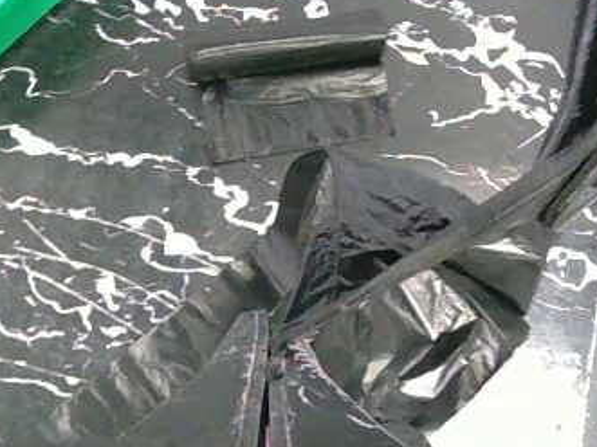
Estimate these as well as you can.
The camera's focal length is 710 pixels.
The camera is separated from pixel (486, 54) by 47 centimeters.
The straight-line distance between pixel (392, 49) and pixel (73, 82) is 20 centimeters.
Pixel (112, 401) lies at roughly 39 centimeters from the camera.
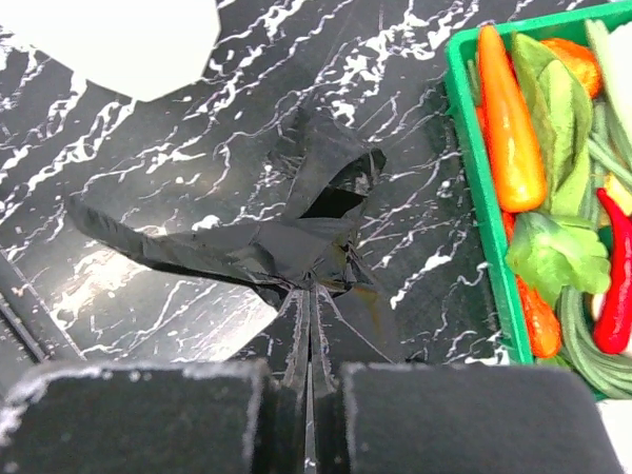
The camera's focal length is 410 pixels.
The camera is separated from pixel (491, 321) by 44 centimeters.
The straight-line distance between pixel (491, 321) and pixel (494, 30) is 29 centimeters.
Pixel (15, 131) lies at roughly 45 centimeters from the camera.
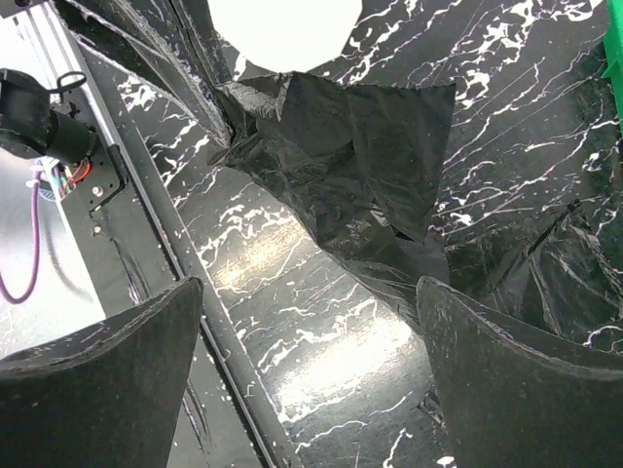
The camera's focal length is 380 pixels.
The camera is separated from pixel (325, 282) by 43 centimeters.
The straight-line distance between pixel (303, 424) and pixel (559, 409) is 40 centimeters.
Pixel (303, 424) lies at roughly 42 centimeters from the camera.
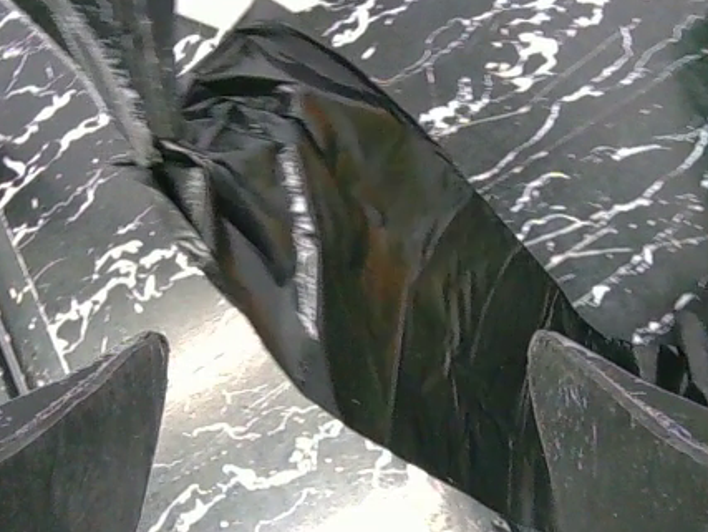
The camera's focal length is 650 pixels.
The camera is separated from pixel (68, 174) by 48 centimeters.
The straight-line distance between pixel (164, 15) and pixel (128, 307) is 33 centimeters.
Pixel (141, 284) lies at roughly 44 centimeters from the camera.
